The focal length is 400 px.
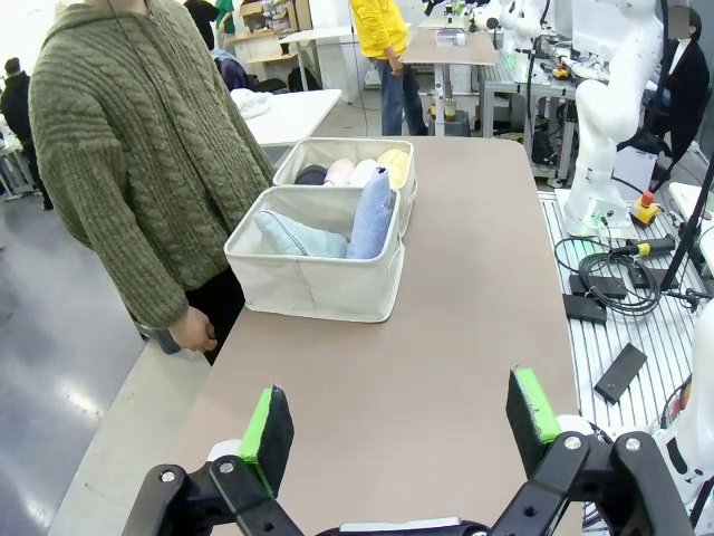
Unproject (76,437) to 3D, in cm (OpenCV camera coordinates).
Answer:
(-118.8, 70.0, 139.2)

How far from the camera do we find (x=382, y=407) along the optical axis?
58.3 cm

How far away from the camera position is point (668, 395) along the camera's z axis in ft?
2.23

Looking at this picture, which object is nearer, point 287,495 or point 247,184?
point 287,495

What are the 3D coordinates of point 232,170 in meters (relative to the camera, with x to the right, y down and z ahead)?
(-0.218, -0.201, 0.726)

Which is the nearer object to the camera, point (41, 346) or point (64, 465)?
point (64, 465)

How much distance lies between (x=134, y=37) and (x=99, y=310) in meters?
1.90

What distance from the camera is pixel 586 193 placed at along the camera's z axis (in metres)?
1.08

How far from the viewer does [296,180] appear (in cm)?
94.2

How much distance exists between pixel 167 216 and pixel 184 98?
20.9cm

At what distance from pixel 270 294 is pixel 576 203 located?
0.97 meters

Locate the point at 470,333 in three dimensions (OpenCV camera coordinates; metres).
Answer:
(0.216, 0.100, 0.691)

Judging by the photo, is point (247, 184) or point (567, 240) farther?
point (567, 240)

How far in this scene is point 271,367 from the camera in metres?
0.63

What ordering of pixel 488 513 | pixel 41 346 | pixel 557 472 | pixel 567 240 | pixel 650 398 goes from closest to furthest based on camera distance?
pixel 557 472
pixel 488 513
pixel 650 398
pixel 567 240
pixel 41 346

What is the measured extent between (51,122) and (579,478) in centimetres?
65.9

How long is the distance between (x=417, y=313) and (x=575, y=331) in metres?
0.44

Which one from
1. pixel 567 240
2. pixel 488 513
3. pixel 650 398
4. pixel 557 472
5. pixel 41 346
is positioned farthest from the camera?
pixel 41 346

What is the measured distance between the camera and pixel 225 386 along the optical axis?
0.60 m

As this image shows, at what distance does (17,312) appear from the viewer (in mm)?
1950

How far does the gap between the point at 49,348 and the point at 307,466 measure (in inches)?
78.56

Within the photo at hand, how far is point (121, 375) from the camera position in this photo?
1670 millimetres

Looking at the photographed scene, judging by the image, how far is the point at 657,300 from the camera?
864mm
